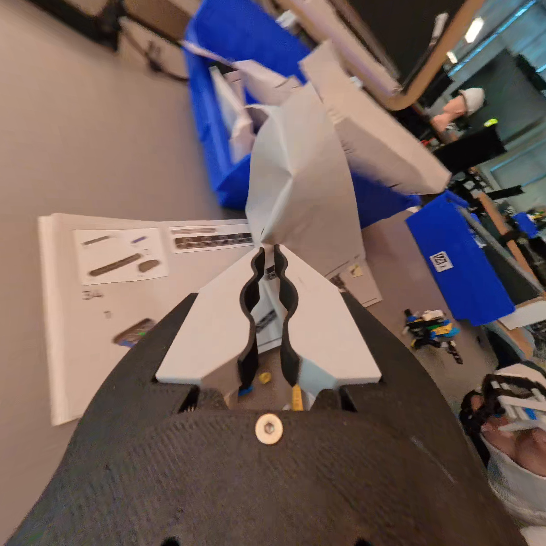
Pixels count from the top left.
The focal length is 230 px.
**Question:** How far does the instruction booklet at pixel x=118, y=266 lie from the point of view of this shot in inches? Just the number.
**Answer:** 6.3

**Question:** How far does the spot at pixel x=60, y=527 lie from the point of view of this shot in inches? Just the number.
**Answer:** 1.5

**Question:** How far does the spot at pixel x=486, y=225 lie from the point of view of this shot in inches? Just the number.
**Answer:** 61.3

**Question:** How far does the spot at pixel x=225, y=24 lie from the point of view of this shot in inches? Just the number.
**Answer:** 9.9

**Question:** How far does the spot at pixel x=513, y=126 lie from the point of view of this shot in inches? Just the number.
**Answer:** 170.1

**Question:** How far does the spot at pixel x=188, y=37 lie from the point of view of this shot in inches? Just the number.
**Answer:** 9.9

